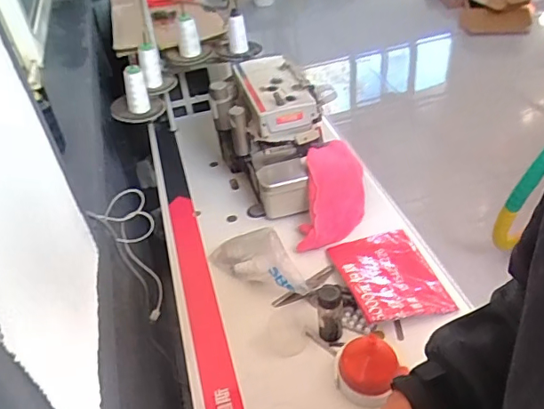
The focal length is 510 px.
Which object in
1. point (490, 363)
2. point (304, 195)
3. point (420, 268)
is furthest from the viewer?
point (304, 195)

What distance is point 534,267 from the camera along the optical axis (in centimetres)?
34.0

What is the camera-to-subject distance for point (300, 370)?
84.9cm

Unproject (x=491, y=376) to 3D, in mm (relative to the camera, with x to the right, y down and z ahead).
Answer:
(193, 152, 446)

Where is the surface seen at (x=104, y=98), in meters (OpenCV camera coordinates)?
(-0.542, -0.343, 1.634)

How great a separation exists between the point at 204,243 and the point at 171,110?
23.18 inches

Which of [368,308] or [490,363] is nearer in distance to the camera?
[490,363]

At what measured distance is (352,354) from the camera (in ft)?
2.597

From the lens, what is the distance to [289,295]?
0.983 meters

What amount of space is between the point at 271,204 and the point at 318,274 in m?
0.209

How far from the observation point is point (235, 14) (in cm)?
128.4

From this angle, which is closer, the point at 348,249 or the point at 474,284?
the point at 348,249

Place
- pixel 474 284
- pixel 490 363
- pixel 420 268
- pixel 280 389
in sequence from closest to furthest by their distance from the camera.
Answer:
pixel 490 363 → pixel 280 389 → pixel 420 268 → pixel 474 284

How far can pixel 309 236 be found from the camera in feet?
3.457

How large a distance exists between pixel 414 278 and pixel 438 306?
81 millimetres

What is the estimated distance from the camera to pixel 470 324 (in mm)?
488

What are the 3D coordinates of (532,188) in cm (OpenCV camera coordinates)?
(83.4, -5.0, 161.6)

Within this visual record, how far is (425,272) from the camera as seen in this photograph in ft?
3.235

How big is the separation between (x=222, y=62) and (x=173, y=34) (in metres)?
0.262

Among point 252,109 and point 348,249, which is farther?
point 252,109

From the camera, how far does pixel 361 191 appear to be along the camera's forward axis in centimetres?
113.6

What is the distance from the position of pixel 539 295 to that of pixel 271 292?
27.47 inches

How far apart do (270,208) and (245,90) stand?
29.2 centimetres
